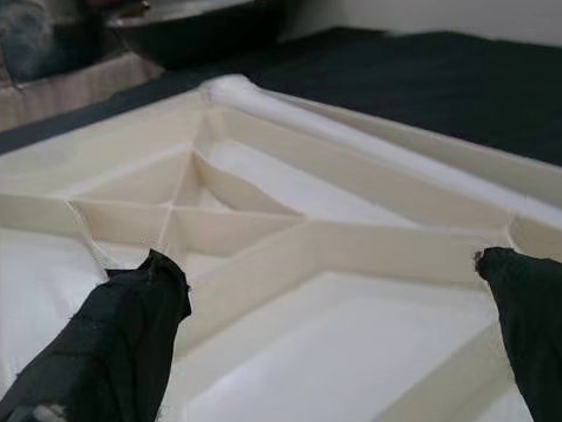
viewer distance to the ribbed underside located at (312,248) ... 0.25 m
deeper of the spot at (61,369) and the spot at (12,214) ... The spot at (12,214)
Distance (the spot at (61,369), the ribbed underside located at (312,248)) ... 0.20 m
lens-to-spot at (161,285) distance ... 0.09 m
